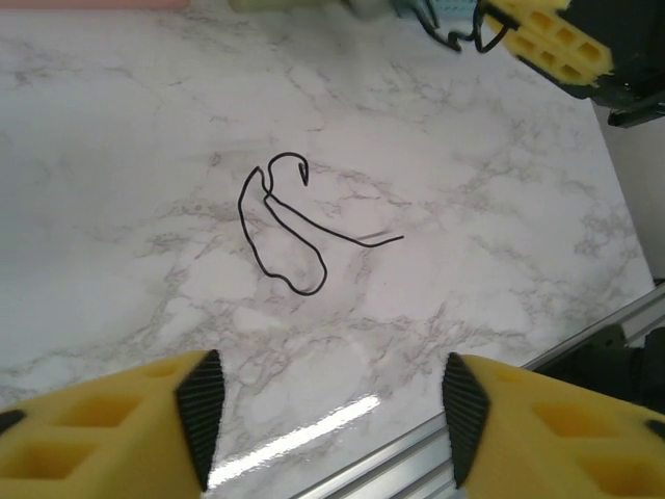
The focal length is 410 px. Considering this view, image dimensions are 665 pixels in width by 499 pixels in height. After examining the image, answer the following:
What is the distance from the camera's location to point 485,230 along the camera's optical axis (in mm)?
474

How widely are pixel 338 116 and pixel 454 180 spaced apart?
0.517 ft

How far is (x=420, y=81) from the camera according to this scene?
0.47 metres

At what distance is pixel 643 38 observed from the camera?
0.476 ft

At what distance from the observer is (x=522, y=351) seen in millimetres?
462

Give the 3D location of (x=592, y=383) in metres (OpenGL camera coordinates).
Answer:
(0.306, -0.157, -0.467)

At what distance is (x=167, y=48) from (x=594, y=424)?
37.8 cm

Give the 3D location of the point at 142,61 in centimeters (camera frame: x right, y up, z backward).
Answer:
(-15.1, 15.0, -32.3)

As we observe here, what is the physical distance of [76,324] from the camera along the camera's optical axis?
26.6cm

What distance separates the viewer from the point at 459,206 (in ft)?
1.51

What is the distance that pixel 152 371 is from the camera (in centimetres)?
7.9

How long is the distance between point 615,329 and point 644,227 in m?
0.25

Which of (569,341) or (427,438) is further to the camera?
(569,341)

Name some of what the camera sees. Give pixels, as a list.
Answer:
- loose cable (244, 220)

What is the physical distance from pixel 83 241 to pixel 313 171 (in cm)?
19.6

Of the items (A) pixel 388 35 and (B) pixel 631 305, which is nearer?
(A) pixel 388 35

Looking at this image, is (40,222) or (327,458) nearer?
(40,222)

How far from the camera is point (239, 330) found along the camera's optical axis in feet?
1.04
